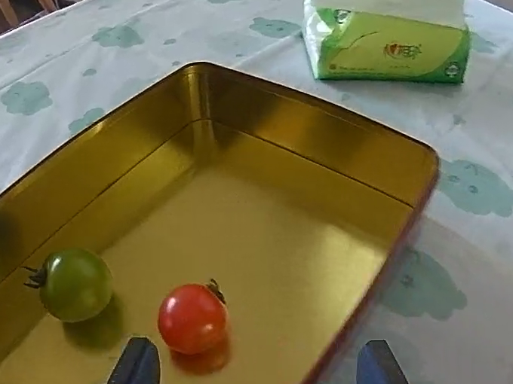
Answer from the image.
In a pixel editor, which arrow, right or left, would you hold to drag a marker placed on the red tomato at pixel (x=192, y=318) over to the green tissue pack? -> Right
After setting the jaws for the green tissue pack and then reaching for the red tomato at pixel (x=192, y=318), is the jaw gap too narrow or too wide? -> Too wide
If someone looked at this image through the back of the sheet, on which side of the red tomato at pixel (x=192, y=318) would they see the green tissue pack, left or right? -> Left
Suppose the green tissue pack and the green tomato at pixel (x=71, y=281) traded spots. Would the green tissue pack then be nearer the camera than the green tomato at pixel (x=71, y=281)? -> Yes
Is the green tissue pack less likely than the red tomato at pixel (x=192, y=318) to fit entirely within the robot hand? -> Yes
